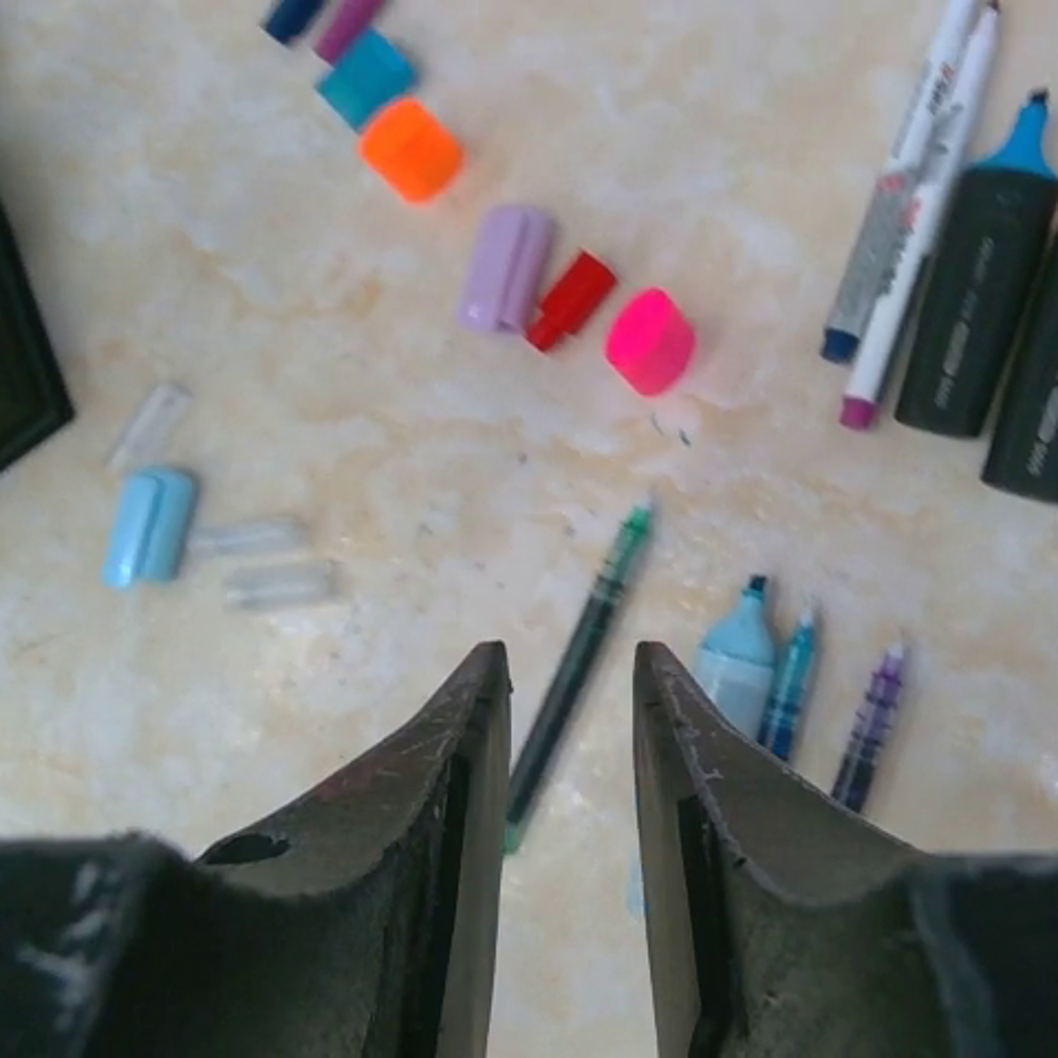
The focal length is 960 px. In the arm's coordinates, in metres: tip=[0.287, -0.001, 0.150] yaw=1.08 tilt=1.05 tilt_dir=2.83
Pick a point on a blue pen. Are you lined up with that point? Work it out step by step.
Blue pen: pixel (801, 651)
Going straight down, the gripper lands at: (722, 676)
Offset right in the picture ≈ 0.024 m
Offset up in the picture ≈ 0.007 m
Picture right, in the arm's axes = (cos(yaw), sin(yaw)) = (cos(1.08), sin(1.08)) = (0.471, 0.882)
Picture up, in the arm's axes = (-sin(yaw), cos(yaw)) = (-0.882, 0.471)
Move = offset right * picture right + offset up * picture up = 0.024 * (0.471, 0.882) + 0.007 * (-0.882, 0.471) = (0.005, 0.024) m
New position = tip + move = (0.287, -0.001) + (0.005, 0.024) = (0.292, 0.023) m
Distance to move = sqrt(0.005^2 + 0.024^2) = 0.025 m
Lined up (within 0.02 m)? 0.025 >= 0.02, so no
